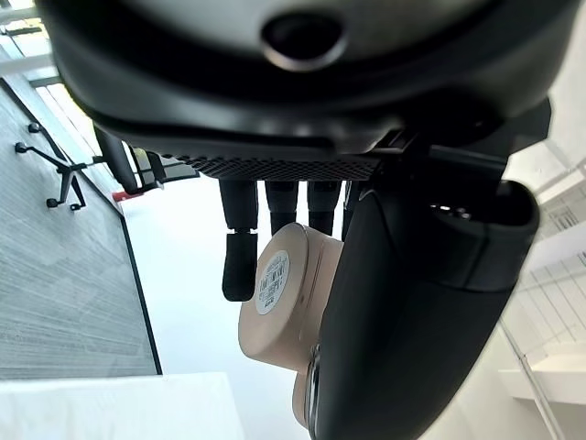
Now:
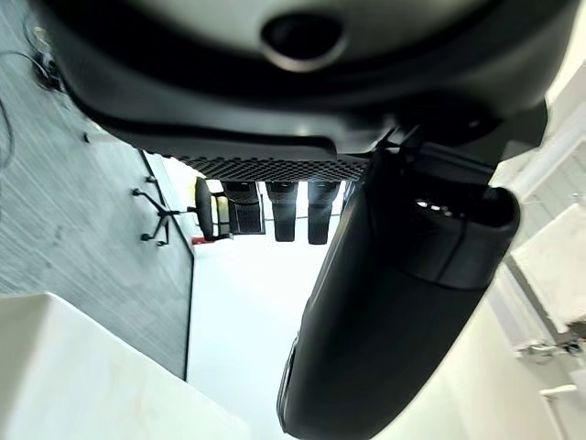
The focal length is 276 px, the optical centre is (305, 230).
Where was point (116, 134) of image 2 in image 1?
on the gripper
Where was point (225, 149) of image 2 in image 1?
on the gripper
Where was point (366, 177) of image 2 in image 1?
on the gripper
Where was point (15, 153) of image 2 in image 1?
out of view
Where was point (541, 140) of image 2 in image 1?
on the gripper
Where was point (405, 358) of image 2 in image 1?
on the gripper
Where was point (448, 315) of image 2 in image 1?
on the gripper
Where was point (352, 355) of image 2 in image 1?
on the gripper
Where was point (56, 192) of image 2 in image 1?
out of view
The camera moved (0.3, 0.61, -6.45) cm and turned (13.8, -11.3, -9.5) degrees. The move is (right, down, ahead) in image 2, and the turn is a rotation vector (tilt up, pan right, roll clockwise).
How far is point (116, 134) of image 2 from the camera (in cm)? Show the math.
In image 1: it moves with the camera, so can't triangulate
Depth by eye: about 6.4 cm
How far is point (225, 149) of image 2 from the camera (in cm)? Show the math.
In image 1: it moves with the camera, so can't triangulate
Depth by eye: about 6.6 cm
